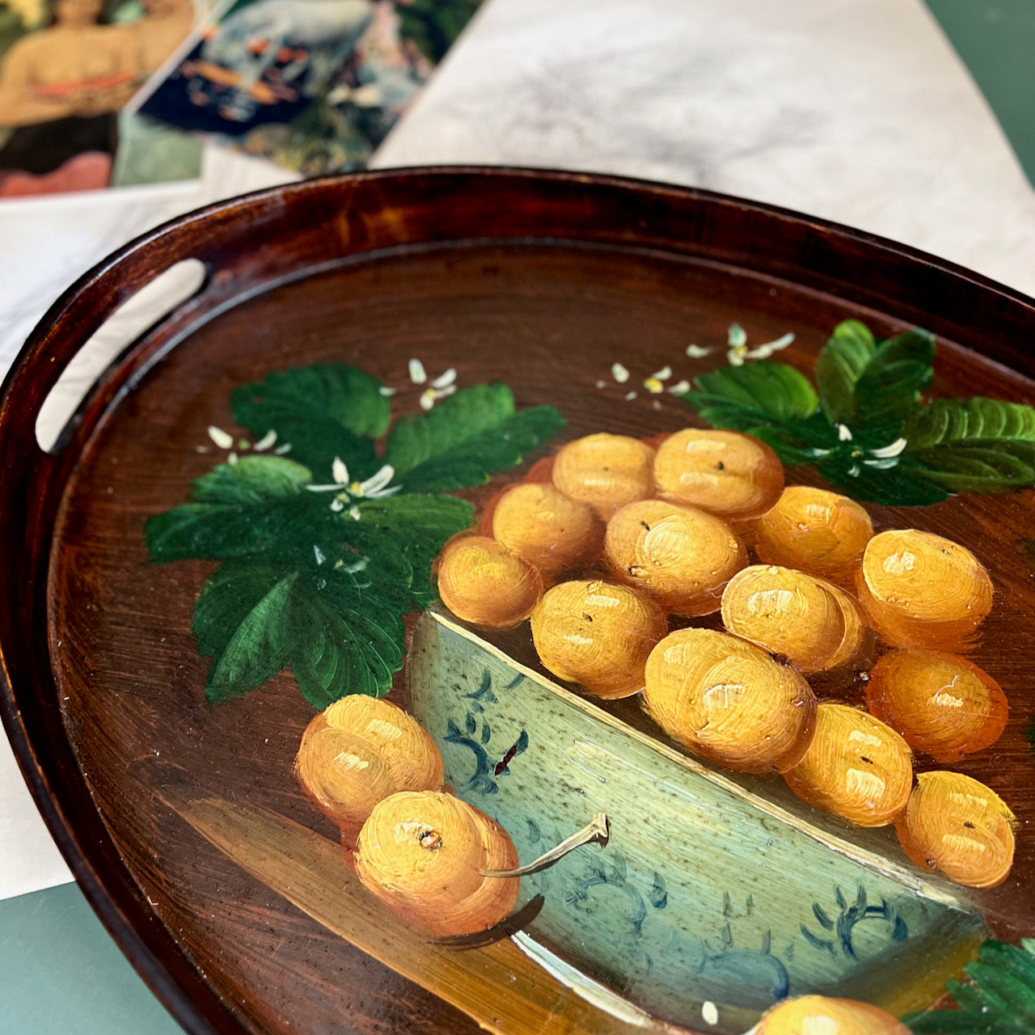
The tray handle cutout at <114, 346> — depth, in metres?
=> 0.542m
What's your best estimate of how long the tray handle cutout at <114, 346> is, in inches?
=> 3.3in
